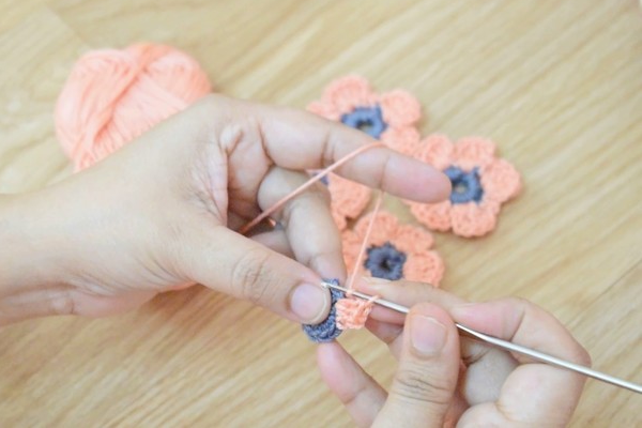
- Would the ball of peach yarn be farther from the viewpoint than the small crochet ring located at (329, 323)?
- Yes.
- What is the distance between the small crochet ring located at (329, 323) and the ball of peach yarn located at (123, 97), measured point to point?
- 5.9 inches.
- What distance separates the surface at (85, 4) from the camera?
- 21.4 inches.
- Tell me the distance between the camera and the surface at (199, 5).
- 21.4 inches.
- The surface at (571, 352) or the surface at (587, 120), farther from camera?
- The surface at (587, 120).
